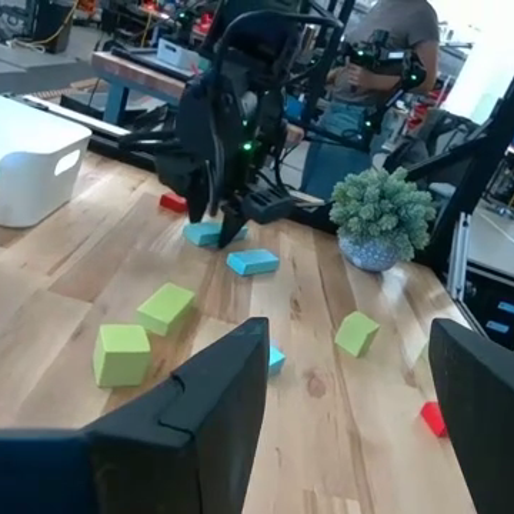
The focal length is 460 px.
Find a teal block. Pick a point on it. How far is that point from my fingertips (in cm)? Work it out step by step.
Where the fingertips would meet: pixel (358, 342), depth ≈ 11.0 cm
Teal block: pixel (253, 261), depth ≈ 54.2 cm
Ahead = object depth − fingertip depth = 54.2 − 11.0 = 43.2 cm
Right of the fingertips ≈ -8.3 cm
Down from the fingertips ≈ -1.9 cm
Straight-line distance = √(ahead² + right² + down²) = √(43.2² + (-8.3)² + (-1.9)²) = 44.0 cm
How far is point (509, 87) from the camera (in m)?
0.716
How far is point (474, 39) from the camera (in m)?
3.703
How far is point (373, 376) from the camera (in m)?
0.449
